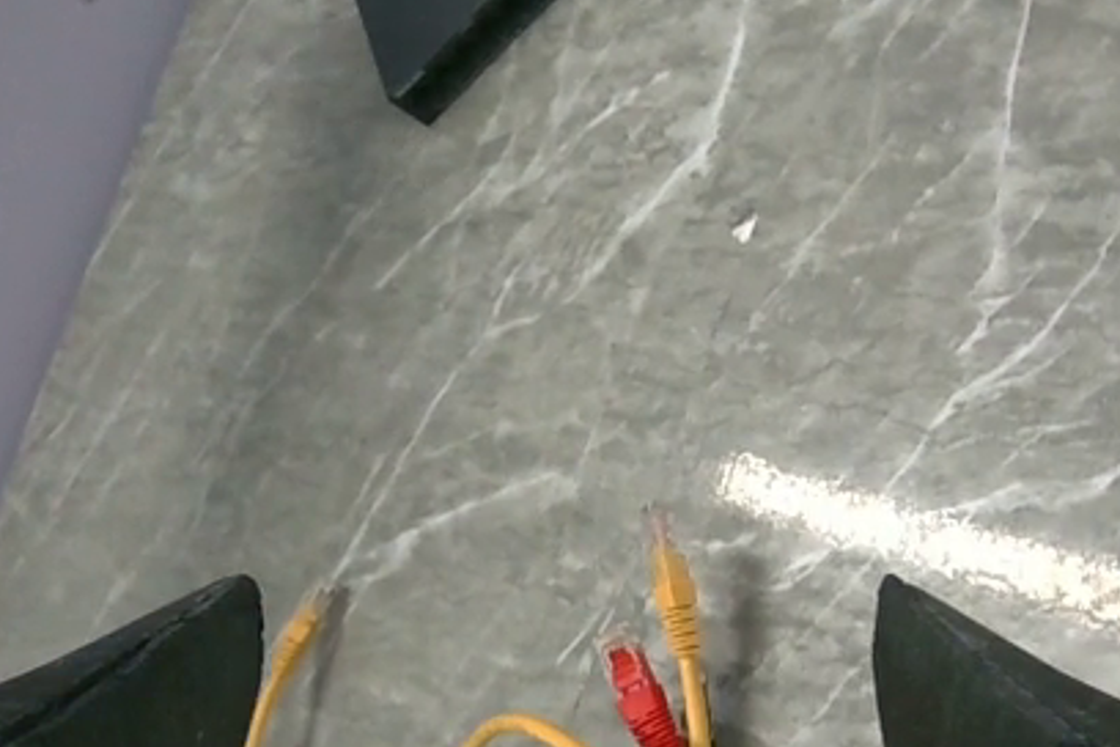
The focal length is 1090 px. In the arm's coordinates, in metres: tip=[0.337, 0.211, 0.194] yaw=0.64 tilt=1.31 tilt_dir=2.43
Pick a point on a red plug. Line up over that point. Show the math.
Red plug: at (643, 704)
Going straight down, the gripper lands at: (1013, 734)
Error right in the image ≈ -0.097 m
Error up in the image ≈ 0.012 m
Image right, in the arm's axes = (cos(yaw), sin(yaw)) = (cos(0.64), sin(0.64)) = (0.802, 0.597)
Image up, in the arm's axes = (-sin(yaw), cos(yaw)) = (-0.597, 0.802)
Move = error right * image right + error up * image up = -0.097 * (0.802, 0.597) + 0.012 * (-0.597, 0.802) = (-0.085, -0.048) m
Goal = tip + move = (0.337, 0.211) + (-0.085, -0.048) = (0.252, 0.163) m
Length of the move = sqrt((-0.085)^2 + (-0.048)^2) = 0.098 m
Lined up already (within 0.02 m)? 0.098 >= 0.02, so no
